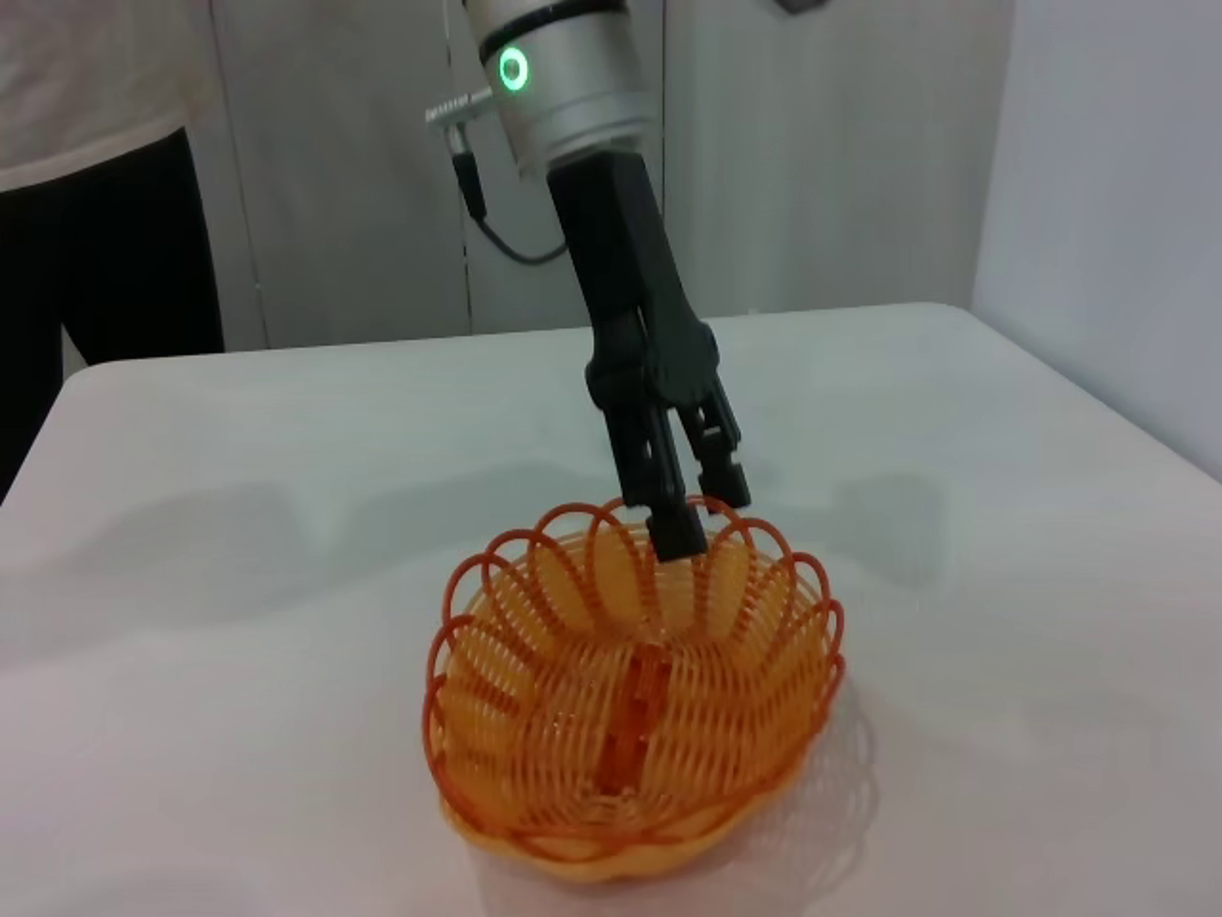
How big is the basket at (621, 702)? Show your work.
True span ≈ 13.9 cm
Edge pixels: (427, 700), (840, 681)
Apparent span = √((840 − 427)² + (700 − 681)²) = 413 px
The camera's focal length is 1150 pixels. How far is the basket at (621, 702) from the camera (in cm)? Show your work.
Depth = focal length × true span / apparent span = 1150 × 13.9 / 413 = 38.7 cm
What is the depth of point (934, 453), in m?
0.650
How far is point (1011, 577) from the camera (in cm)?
53.9
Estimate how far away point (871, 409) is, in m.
0.700
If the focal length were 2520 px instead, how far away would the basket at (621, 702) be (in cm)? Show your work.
Depth = focal length × true span / apparent span = 2520 × 13.9 / 413 = 84.8 cm
